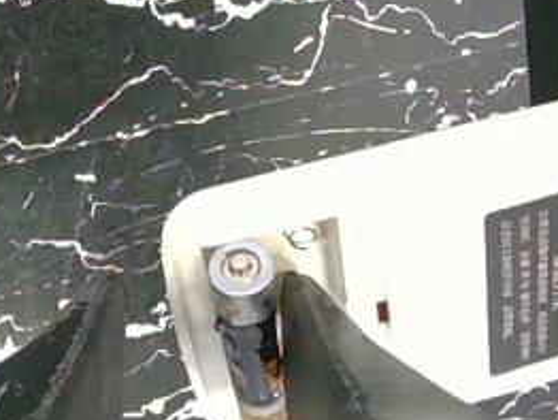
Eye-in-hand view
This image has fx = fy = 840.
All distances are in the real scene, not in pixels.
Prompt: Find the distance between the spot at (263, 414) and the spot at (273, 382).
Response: 0.8 centimetres.

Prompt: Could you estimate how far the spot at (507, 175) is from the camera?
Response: 13.4 centimetres.

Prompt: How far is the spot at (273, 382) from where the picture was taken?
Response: 14.6 centimetres.

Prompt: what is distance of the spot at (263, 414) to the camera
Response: 15.0 centimetres.

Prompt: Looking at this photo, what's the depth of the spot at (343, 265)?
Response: 13.6 centimetres.

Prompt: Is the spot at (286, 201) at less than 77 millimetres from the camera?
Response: Nope.

